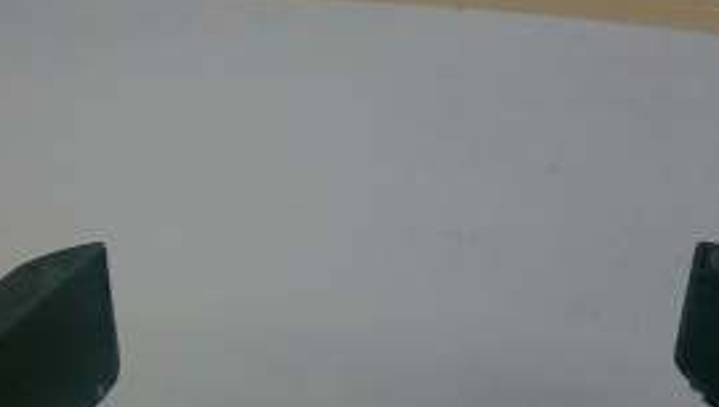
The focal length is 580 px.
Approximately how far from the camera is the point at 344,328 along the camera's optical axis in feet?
0.601

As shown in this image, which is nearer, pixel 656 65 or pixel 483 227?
pixel 483 227

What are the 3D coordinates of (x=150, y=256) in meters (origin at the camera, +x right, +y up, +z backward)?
(-0.077, -0.020, -0.210)

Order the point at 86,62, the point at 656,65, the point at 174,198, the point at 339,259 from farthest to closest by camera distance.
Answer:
the point at 86,62
the point at 656,65
the point at 174,198
the point at 339,259

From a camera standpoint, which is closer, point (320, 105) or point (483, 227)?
point (483, 227)

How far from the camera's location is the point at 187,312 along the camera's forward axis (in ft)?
0.626

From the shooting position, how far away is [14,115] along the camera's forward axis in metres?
0.282

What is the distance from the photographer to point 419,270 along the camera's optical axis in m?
0.198

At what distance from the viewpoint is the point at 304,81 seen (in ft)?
0.940

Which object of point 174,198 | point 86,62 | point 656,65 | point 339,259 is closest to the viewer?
point 339,259

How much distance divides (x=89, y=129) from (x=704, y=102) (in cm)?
27.7

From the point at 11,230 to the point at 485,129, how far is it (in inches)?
7.81

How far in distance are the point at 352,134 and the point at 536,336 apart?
0.389ft

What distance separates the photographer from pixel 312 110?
268mm

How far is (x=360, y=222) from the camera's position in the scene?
0.709 feet

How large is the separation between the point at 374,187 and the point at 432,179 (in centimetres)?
2.3

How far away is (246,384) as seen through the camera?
0.562 feet

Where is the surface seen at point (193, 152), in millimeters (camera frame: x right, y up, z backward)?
(-73, 22, -251)

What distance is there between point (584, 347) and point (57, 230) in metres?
0.195

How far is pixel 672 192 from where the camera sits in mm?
218

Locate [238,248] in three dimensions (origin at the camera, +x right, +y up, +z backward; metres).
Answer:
(-0.044, -0.017, -0.210)

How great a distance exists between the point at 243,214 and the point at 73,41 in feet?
0.630

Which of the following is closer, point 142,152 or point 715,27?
point 142,152
